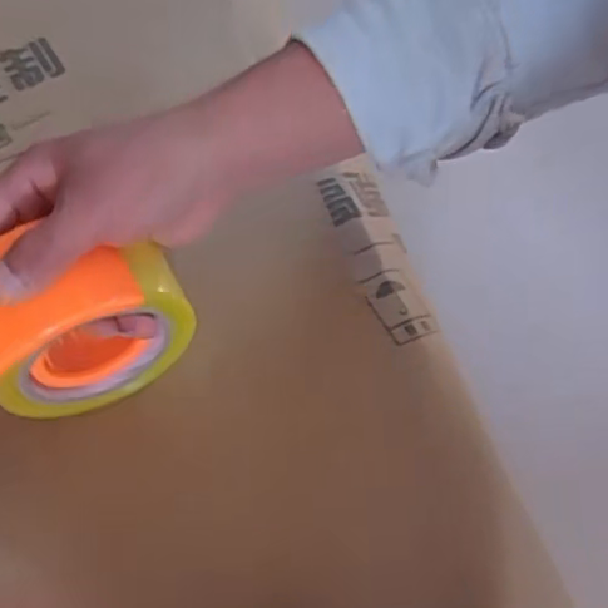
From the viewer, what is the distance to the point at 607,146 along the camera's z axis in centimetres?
64.0

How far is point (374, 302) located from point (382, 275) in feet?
0.075

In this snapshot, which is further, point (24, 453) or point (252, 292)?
point (252, 292)

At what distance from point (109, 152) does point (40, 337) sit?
8.8 centimetres

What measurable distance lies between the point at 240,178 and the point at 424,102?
9.6cm

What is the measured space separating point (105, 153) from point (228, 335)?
0.167 metres

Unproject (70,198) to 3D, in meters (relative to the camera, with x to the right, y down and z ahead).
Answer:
(-0.102, -0.045, 0.318)

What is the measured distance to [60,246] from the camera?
0.318m

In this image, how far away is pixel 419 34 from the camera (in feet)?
1.206

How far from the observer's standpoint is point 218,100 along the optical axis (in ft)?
1.154

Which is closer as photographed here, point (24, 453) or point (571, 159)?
point (24, 453)

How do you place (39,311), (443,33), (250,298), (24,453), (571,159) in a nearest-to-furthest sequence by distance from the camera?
(39,311), (443,33), (24,453), (250,298), (571,159)

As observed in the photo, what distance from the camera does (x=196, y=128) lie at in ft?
1.135

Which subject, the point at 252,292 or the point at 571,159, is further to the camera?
the point at 571,159

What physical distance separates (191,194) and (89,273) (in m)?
0.061

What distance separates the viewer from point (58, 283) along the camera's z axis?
1.065 ft

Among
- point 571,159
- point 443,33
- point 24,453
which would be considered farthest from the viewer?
point 571,159

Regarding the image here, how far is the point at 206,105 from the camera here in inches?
13.87

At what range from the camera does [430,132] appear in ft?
1.259

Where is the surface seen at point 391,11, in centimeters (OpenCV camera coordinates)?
(3.8, -13.2, 36.7)

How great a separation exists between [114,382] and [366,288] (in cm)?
18.0

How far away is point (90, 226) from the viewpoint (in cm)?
32.4

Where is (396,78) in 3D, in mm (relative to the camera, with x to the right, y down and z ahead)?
(41, -104, 371)
